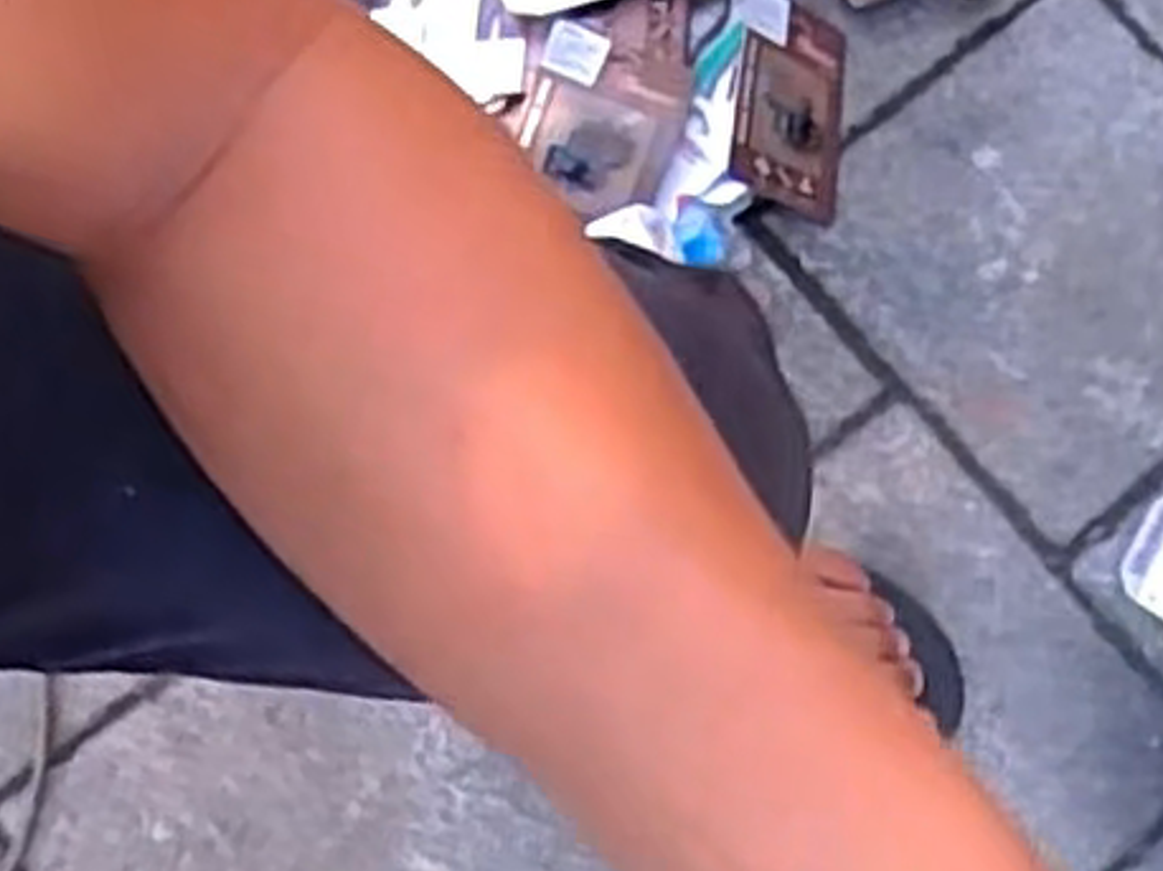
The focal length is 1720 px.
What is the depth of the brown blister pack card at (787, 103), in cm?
96.0
